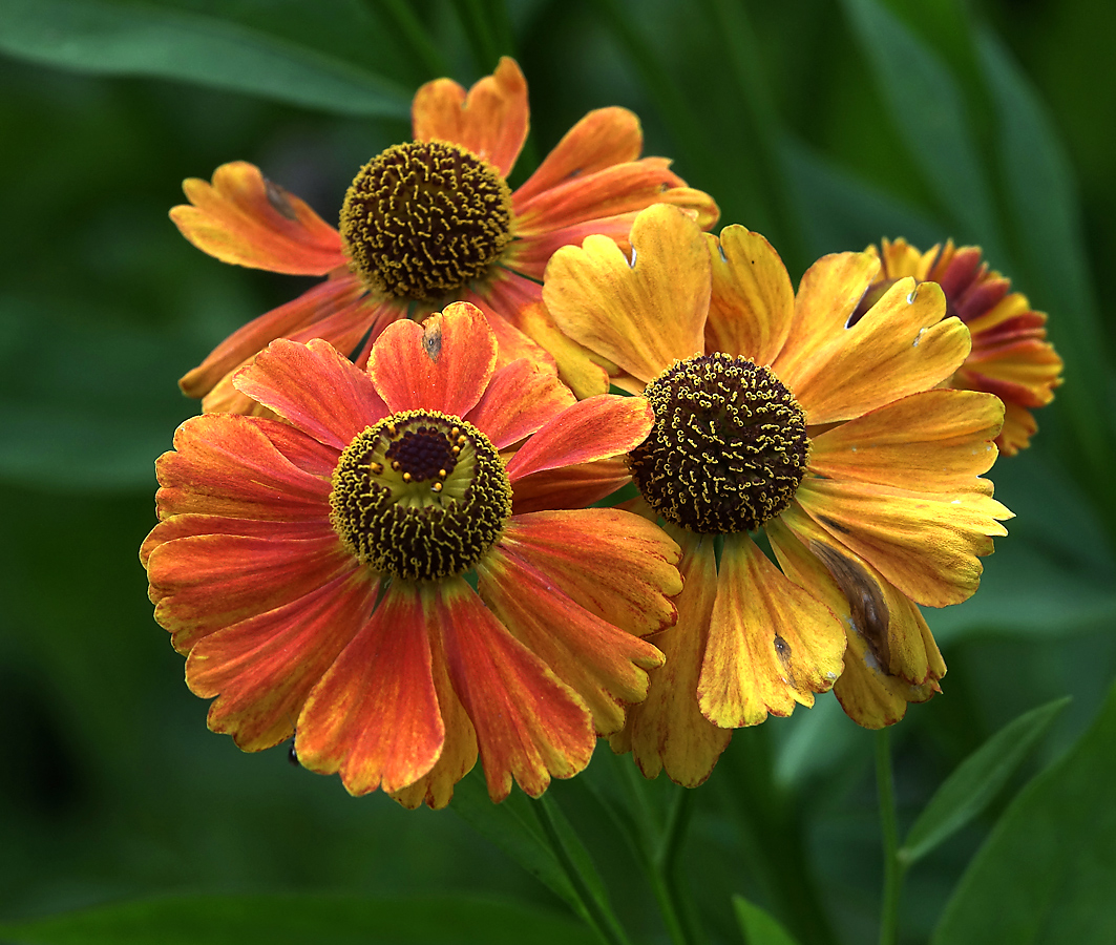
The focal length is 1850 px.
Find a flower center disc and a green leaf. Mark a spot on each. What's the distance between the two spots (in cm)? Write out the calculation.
Flower center disc: at (421, 496), depth ~ 17.6 cm
Green leaf: at (977, 781), depth ~ 19.8 cm
Offset across the image ~ 6.6 cm
Depth offset = 19.8 - 17.6 = 2.2 cm
Distance = sqrt(offset across the image**2 + depth offset**2) = sqrt(6.6**2 + 2.2**2) = 7.0 cm
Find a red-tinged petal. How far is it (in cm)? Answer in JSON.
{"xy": [676, 683], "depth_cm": 17.5}
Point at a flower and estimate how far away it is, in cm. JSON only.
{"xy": [784, 475], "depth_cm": 18.6}
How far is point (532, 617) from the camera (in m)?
0.176
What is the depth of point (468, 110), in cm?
22.1
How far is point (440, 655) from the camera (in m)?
0.176
